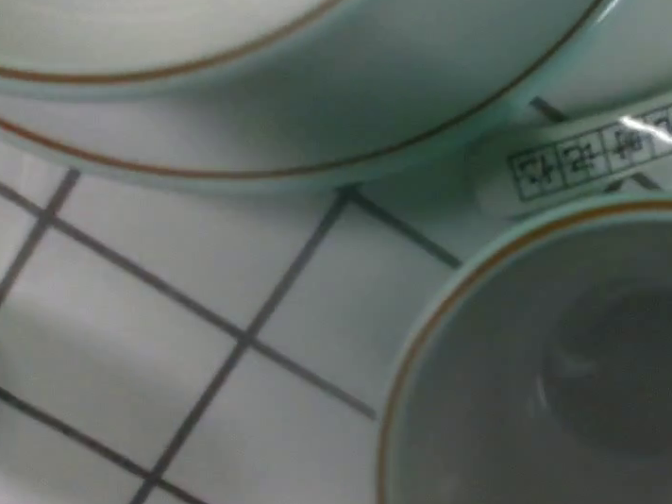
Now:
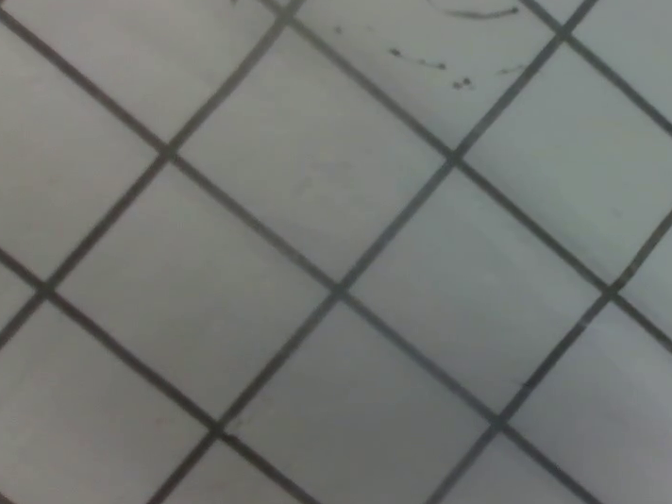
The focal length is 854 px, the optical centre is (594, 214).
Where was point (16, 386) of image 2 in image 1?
out of view
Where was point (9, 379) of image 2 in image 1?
out of view
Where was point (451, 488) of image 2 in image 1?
out of view
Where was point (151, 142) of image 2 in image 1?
out of view
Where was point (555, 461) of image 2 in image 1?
out of view
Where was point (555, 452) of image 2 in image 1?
out of view
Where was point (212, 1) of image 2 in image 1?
out of view
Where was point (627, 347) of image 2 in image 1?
out of view
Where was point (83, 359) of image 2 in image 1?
out of view
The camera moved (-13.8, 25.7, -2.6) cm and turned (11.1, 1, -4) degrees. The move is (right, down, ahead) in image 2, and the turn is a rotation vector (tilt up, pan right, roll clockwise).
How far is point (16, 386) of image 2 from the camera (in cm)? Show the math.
Same point in image 1: out of view, so can't triangulate
Depth by eye ≈ 18.6 cm
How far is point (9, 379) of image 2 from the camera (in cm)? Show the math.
Same point in image 1: out of view, so can't triangulate
Depth by eye ≈ 18.6 cm
